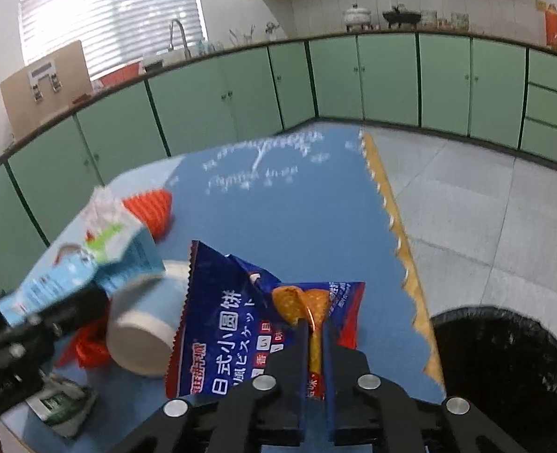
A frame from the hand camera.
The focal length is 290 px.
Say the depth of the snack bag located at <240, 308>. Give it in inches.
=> roughly 5.8 inches
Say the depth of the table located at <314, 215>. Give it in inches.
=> roughly 11.1 inches
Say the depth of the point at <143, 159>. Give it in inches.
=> roughly 57.9 inches
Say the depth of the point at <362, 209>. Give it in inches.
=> roughly 10.9 inches
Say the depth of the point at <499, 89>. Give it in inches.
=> roughly 47.5 inches
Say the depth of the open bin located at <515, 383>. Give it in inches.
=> roughly 11.9 inches
